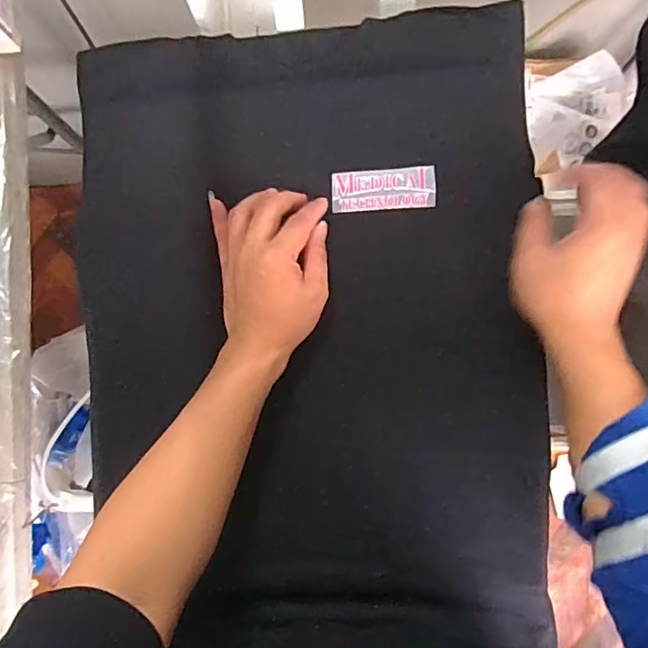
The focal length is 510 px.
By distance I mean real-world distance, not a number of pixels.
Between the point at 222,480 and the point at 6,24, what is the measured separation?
1.973 feet

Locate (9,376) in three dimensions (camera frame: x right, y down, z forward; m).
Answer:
(-0.393, 0.067, 0.615)

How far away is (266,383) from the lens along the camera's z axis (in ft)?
1.37

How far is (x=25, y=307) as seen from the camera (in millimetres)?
653

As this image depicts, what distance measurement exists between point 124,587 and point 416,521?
0.26 meters

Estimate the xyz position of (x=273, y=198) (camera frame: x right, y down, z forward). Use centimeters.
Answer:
(-4.4, -10.1, 44.8)

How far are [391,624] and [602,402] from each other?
0.843ft

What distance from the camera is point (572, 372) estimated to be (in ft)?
1.24

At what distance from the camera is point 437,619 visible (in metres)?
0.42

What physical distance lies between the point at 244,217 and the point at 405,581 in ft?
1.14

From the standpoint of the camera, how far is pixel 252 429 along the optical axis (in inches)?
16.24

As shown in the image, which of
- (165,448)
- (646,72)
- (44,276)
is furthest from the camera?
(44,276)

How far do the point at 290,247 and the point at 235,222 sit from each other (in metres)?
0.06

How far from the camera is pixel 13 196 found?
66.1 cm

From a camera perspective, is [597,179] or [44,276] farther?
[44,276]

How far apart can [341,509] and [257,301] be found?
0.683 feet

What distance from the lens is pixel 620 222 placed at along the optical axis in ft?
1.30

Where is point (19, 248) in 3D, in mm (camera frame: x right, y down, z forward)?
(-394, -94, 660)

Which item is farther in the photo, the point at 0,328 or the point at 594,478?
the point at 0,328

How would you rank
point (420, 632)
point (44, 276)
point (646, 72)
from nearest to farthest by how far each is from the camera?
1. point (420, 632)
2. point (646, 72)
3. point (44, 276)

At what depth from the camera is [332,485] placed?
46.6 centimetres

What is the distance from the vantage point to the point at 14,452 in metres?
0.61

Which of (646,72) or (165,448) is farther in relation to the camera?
(646,72)
